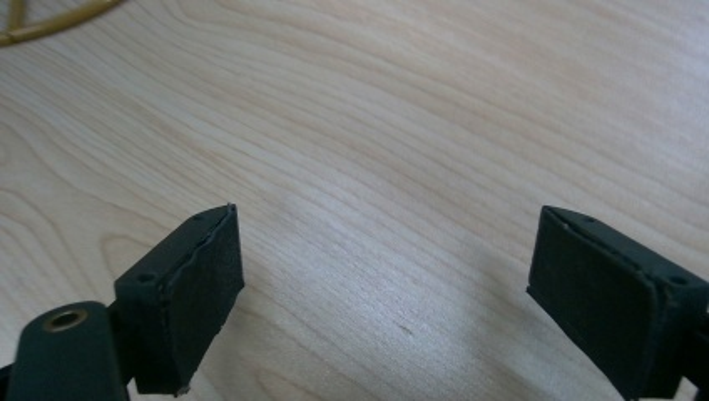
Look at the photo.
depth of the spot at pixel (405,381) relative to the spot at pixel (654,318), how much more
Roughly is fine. 4 cm.
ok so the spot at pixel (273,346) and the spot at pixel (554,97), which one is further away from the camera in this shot The spot at pixel (554,97), I'd say.
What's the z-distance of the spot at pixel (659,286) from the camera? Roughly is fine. 6 cm or so.
